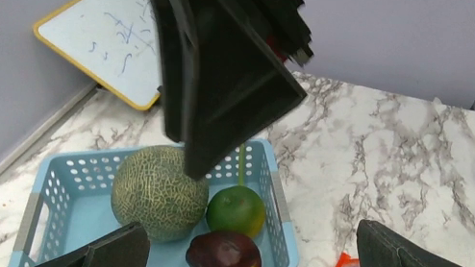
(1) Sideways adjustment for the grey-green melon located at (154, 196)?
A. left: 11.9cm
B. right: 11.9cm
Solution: A
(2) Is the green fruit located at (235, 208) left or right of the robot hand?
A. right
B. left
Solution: B
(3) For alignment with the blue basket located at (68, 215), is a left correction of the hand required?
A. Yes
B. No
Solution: A
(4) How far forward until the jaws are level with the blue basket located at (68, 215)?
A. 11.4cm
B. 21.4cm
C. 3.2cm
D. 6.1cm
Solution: B
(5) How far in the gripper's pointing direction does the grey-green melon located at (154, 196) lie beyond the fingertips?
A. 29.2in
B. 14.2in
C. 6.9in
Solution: C
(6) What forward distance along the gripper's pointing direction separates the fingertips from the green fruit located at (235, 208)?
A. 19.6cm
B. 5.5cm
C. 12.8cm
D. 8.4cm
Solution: A
